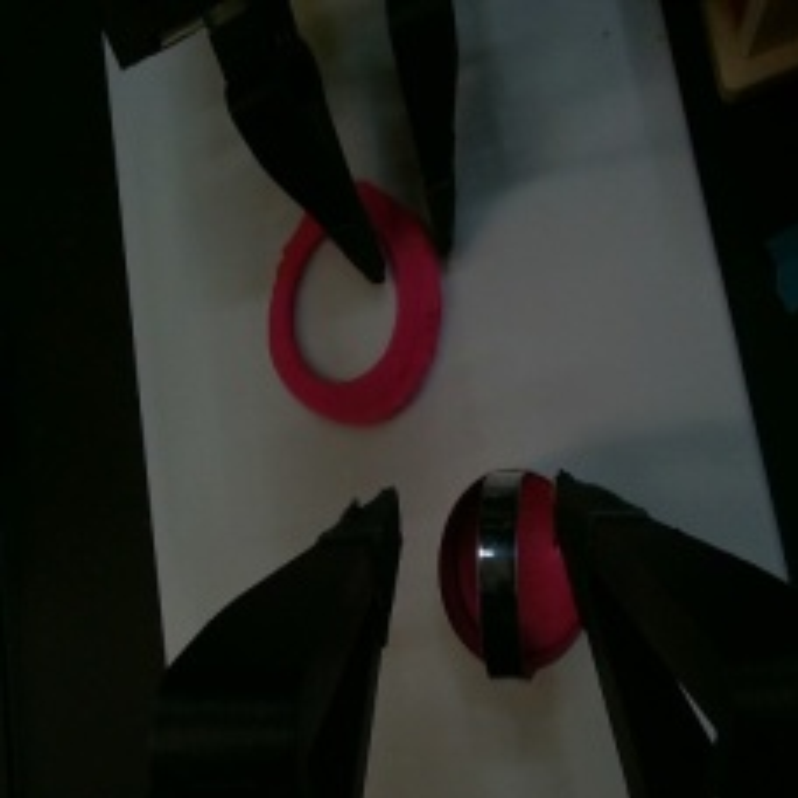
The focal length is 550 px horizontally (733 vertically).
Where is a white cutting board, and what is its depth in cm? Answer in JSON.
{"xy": [586, 330], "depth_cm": 23.1}
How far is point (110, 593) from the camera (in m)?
0.27
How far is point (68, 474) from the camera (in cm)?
28.2
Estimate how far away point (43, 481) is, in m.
0.28
